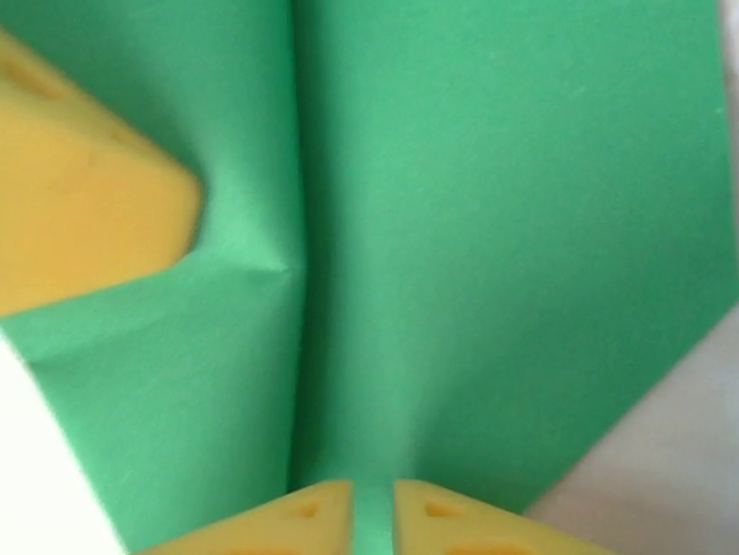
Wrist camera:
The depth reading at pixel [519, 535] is 3 inches.
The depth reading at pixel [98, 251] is 3 inches.
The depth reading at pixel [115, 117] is 3 inches.
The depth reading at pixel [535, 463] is 3 inches.
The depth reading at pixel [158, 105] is 3 inches.
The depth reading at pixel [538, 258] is 3 inches.
